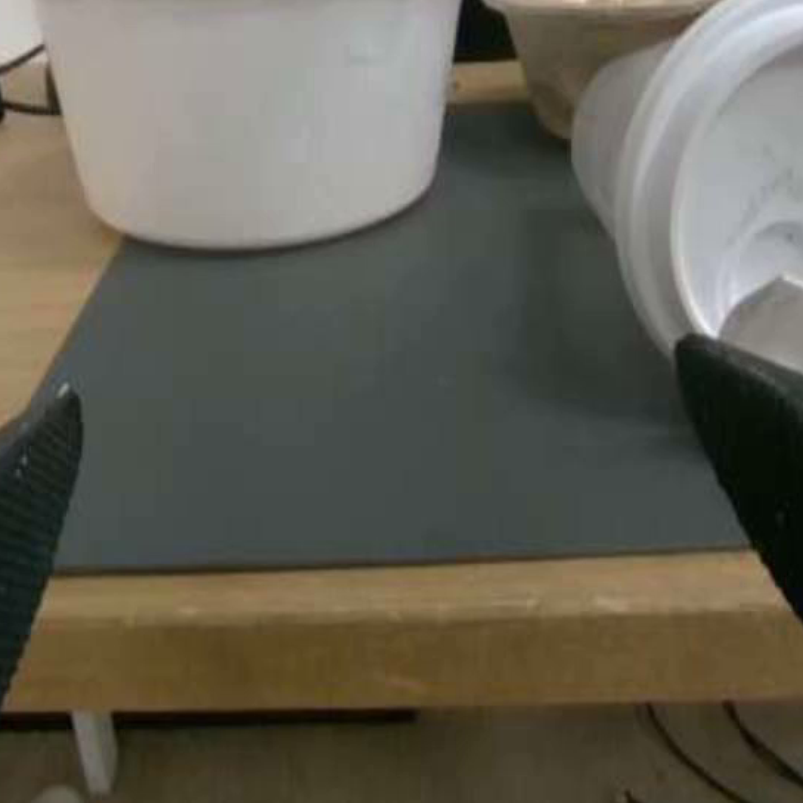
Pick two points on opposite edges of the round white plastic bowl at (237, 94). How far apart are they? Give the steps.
Real size ≈ 18.4 cm
Opposite edges: (62, 105), (446, 83)
Apparent size = √((446 - 62)² + (105 - 83)²) = 385 px
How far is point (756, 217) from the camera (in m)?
0.220
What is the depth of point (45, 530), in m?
0.108
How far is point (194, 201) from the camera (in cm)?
32.6
